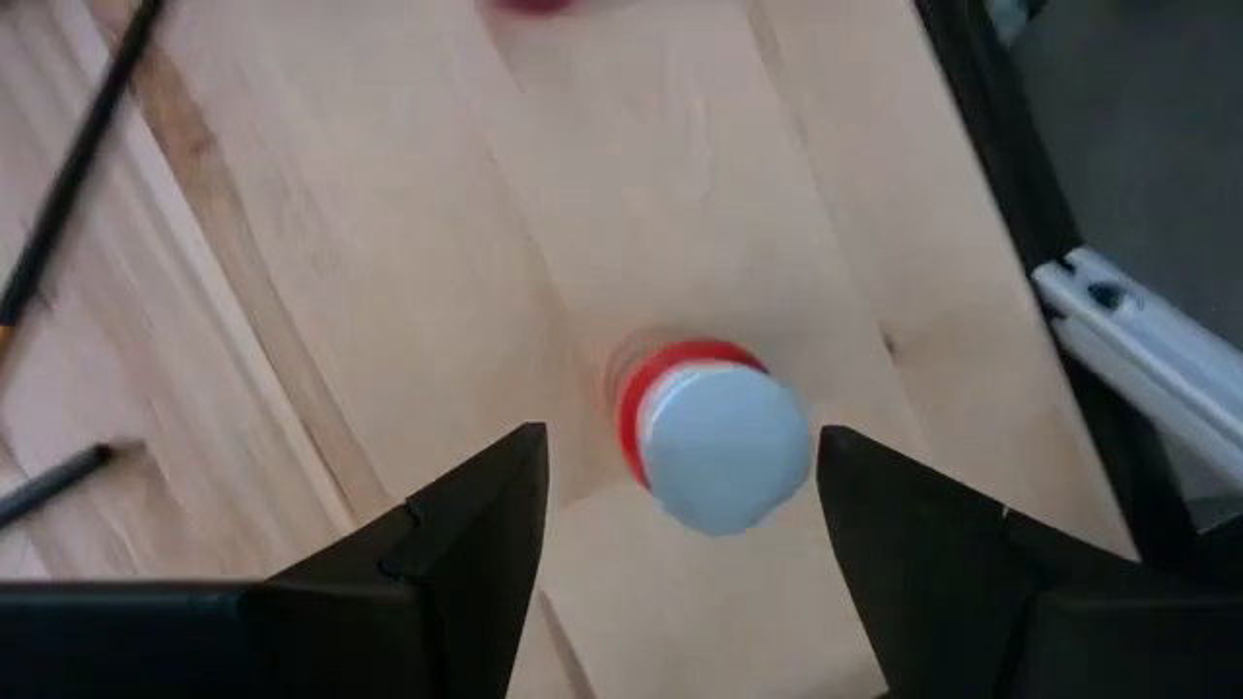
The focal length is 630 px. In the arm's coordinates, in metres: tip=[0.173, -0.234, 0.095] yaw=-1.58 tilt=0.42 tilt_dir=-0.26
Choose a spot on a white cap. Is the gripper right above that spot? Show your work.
White cap: at (723, 420)
Spot straight below the gripper: (684, 466)
Offset right in the picture ≈ 0.005 m
Offset up in the picture ≈ 0.009 m
Picture right, in the arm's axes = (cos(yaw), sin(yaw)) = (cos(-1.58), sin(-1.58)) = (-0.009, -1.000)
Picture up, in the arm's axes = (-sin(yaw), cos(yaw)) = (1.000, -0.009)
Move = offset right × picture right + offset up × picture up = 0.005 × (-0.009, -1.000) + 0.009 × (1.000, -0.009) = (0.009, -0.005) m
New position = tip + move = (0.173, -0.234) + (0.009, -0.005) = (0.182, -0.239) m
Distance to move = √(0.009² + (-0.005)²) = 0.010 m
Lined up (within 0.02 m)? 0.010 < 0.02, so yes
